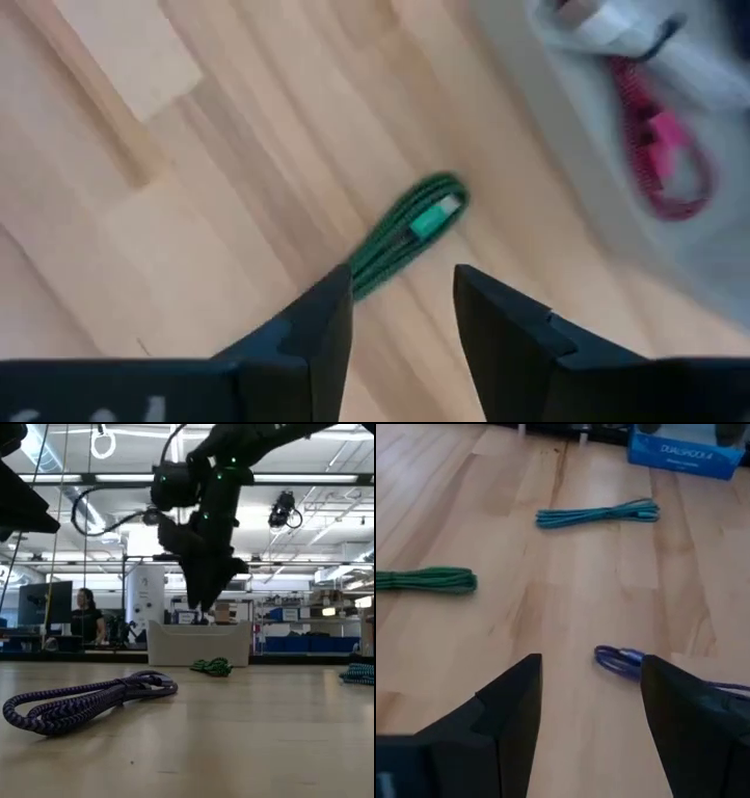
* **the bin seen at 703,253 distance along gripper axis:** 0.086m
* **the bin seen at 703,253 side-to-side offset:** 0.167m to the right
